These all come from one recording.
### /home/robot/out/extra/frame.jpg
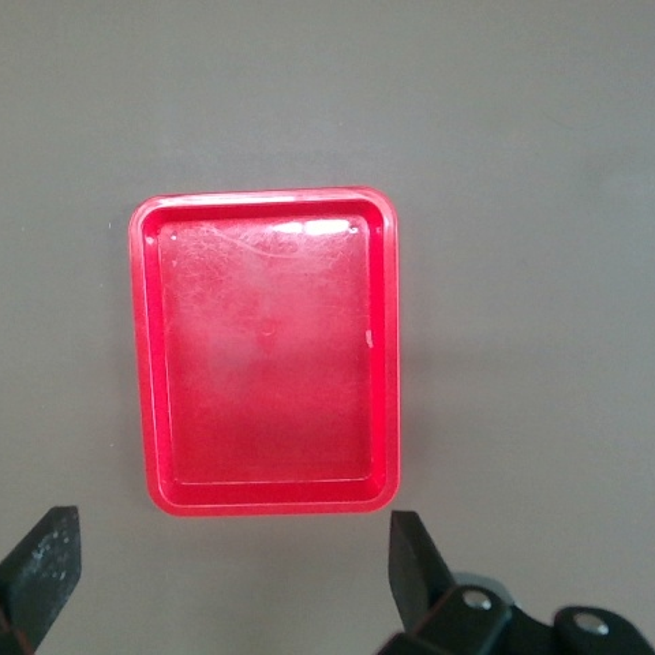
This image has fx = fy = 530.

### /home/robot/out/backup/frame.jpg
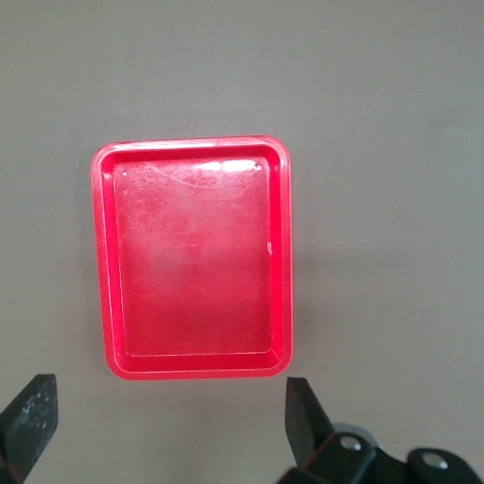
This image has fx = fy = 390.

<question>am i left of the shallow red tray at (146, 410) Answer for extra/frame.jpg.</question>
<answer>no</answer>
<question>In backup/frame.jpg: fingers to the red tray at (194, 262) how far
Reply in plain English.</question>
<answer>My estimate: 15.9 inches.</answer>
